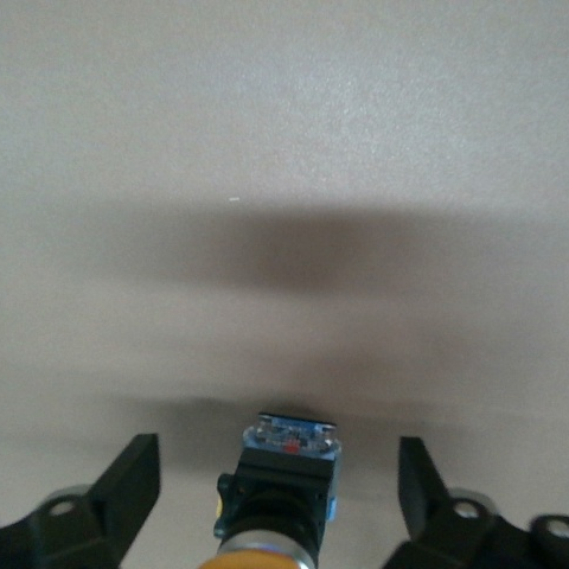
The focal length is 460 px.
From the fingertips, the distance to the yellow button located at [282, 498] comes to 2.3 cm.
